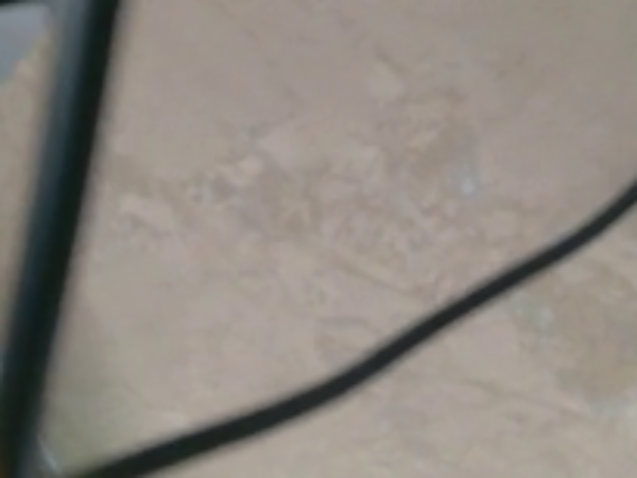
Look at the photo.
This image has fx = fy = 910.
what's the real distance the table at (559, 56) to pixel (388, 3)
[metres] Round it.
About 0.10 meters, straight-line.
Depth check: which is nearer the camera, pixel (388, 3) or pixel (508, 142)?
Pixel (508, 142) is closer.
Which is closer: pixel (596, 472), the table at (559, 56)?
The closer one is pixel (596, 472).
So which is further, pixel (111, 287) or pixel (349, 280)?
Pixel (111, 287) is deeper.
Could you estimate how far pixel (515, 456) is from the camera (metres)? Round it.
Roughly 0.31 meters from the viewpoint.
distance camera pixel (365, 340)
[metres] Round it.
Around 0.36 meters.
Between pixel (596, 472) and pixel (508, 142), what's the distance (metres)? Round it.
It's about 0.13 meters.
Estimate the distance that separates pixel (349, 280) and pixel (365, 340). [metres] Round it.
About 0.03 meters, straight-line.
